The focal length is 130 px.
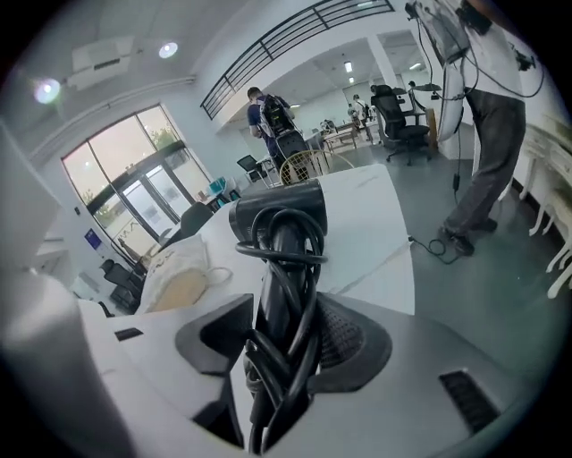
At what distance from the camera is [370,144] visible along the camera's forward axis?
267.9cm

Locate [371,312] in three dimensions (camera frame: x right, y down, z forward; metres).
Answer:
(0.052, 0.051, 0.064)

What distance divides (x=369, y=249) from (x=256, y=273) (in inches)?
6.79

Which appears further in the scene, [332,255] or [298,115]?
[298,115]

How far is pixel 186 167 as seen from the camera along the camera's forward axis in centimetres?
372.8

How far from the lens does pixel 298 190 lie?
0.442 feet

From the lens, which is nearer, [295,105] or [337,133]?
[337,133]

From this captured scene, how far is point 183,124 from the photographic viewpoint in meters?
3.250

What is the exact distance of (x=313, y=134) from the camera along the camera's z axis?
1.893 meters

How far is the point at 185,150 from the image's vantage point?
365.4cm

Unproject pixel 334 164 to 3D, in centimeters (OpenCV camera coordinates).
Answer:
(110.3, -136.4, 270.6)

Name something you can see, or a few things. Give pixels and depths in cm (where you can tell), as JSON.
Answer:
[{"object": "hair dryer", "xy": [278, 216]}, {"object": "bag", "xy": [180, 278], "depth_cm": 20.4}]

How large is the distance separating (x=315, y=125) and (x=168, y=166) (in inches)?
199.91

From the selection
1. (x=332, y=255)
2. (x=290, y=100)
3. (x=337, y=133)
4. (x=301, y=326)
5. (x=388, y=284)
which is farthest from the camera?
(x=290, y=100)

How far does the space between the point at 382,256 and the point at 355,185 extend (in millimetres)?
179

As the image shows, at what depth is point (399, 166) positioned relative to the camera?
1.532 metres

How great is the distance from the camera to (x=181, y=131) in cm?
324.9

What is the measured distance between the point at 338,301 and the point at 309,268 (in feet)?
0.114
